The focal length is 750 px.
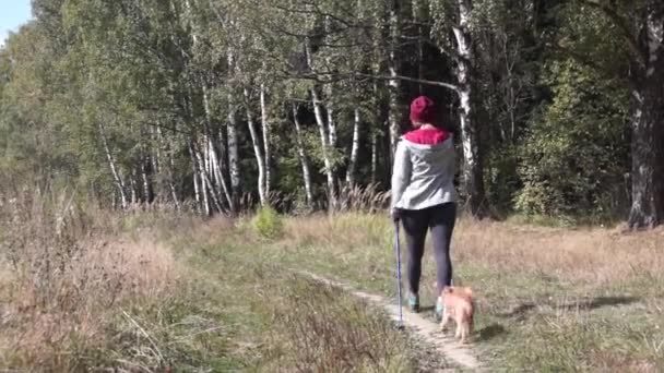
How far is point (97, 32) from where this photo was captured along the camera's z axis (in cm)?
2655

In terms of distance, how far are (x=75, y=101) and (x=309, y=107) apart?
10910mm

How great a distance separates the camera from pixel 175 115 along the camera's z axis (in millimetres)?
26719

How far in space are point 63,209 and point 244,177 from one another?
26553 mm

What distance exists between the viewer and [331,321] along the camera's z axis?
558 cm

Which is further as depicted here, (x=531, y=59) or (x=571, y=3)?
(x=531, y=59)

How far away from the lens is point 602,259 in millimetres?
10156

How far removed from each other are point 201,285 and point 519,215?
13.6 metres

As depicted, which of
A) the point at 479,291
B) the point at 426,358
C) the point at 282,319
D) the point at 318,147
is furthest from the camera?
the point at 318,147

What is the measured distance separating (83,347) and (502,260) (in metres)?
6.96

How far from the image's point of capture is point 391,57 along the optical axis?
67.4ft

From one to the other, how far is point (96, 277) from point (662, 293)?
5.25 m

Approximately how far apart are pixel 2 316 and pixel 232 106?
19558 mm

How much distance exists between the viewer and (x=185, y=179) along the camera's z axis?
1502 inches

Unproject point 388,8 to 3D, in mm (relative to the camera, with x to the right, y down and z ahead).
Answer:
(1366, -4336, 18219)

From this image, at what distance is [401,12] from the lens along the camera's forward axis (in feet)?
62.5

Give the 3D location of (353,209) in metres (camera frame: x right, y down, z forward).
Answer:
(0.46, 0.50, 16.05)

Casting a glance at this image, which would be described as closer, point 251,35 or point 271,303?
point 271,303

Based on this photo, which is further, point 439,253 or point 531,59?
point 531,59

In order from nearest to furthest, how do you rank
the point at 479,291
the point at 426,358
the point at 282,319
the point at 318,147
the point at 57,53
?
the point at 426,358, the point at 282,319, the point at 479,291, the point at 318,147, the point at 57,53

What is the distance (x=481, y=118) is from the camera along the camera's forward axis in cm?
2672

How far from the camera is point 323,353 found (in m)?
4.85

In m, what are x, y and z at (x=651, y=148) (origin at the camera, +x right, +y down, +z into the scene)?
(6.34, -0.75, 14.89)
